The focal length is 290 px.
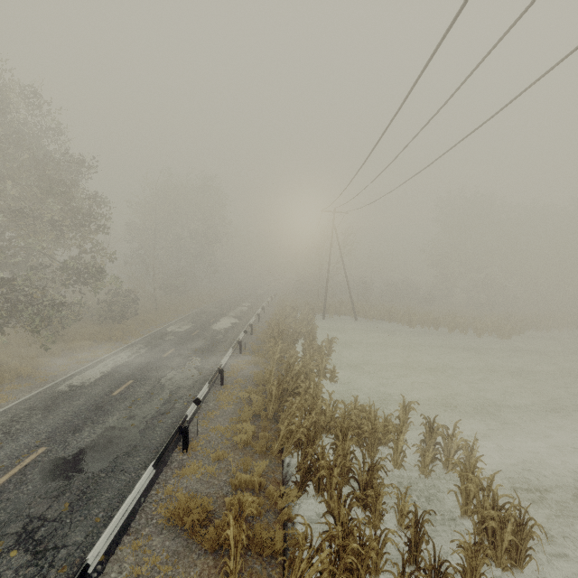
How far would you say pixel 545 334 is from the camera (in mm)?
29266

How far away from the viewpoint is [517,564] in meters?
6.34

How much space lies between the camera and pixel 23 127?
16125 mm

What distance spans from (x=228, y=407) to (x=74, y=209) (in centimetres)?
1436

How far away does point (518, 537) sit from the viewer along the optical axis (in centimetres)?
628

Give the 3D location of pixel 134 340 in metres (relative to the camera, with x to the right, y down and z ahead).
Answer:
(-11.33, 3.80, 21.14)

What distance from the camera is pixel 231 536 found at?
5570 mm

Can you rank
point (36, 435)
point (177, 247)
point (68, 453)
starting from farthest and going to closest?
point (177, 247)
point (36, 435)
point (68, 453)

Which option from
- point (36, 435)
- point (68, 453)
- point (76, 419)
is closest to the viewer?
point (68, 453)

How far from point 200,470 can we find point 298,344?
14074 mm

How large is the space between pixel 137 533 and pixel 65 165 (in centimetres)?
2237

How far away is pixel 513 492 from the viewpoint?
8.84 meters

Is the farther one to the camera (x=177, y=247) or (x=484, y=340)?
(x=177, y=247)

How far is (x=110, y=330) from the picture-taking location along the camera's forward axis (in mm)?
24359

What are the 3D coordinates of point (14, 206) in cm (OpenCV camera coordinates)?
(-1589, -479, 1675)

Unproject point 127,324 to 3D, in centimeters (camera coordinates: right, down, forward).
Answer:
(-1431, 317, 2566)

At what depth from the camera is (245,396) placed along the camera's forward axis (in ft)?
42.0

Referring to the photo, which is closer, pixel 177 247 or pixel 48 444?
pixel 48 444

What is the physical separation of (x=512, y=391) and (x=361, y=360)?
8.57 m
